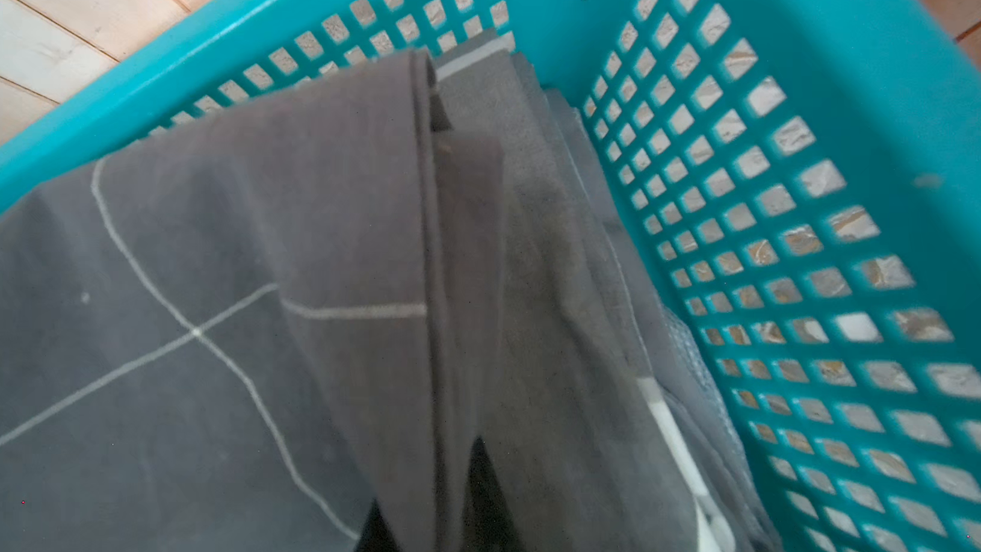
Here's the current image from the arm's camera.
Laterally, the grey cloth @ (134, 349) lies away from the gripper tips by 7.9 centimetres left.
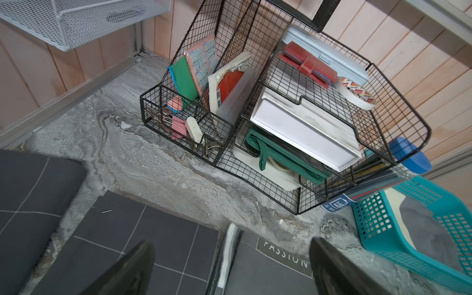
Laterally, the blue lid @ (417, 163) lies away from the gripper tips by 30.5 centimetres right.
